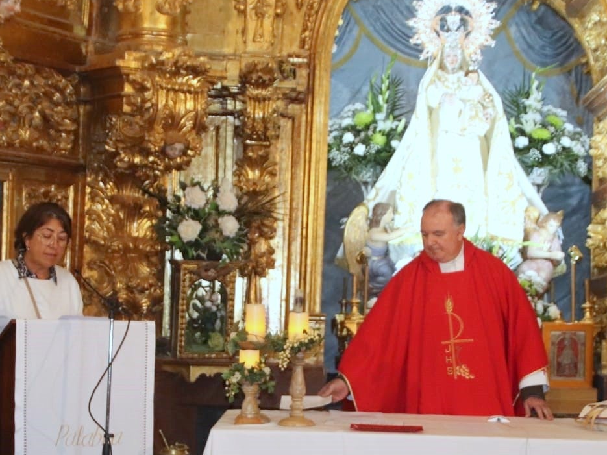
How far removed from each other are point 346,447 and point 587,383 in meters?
4.87

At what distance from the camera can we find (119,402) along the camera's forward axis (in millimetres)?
5342

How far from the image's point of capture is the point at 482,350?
659 centimetres

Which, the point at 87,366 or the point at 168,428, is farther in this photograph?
the point at 168,428

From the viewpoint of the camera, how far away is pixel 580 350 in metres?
9.28

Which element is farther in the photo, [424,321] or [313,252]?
[313,252]

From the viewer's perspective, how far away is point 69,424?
5226 mm

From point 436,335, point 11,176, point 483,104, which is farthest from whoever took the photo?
point 483,104

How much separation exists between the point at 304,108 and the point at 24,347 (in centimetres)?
453

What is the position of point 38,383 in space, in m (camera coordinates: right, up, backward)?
(-1.15, -0.68, -5.17)

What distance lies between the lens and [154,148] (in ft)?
27.0

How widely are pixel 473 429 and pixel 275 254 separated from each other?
14.1 feet

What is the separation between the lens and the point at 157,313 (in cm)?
896

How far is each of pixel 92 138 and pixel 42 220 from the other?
2920 millimetres

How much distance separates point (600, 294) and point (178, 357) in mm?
3635

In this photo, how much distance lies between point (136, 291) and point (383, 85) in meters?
3.10

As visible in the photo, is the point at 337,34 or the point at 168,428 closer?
the point at 168,428

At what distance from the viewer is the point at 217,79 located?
8591 millimetres

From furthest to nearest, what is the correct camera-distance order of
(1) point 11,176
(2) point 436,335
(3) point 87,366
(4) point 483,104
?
(4) point 483,104, (1) point 11,176, (2) point 436,335, (3) point 87,366

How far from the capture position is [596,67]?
1015cm

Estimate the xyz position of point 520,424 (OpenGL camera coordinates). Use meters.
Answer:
(0.97, -0.88, -5.31)

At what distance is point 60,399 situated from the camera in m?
5.21

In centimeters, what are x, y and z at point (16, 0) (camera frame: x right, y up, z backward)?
(-162, 128, -675)
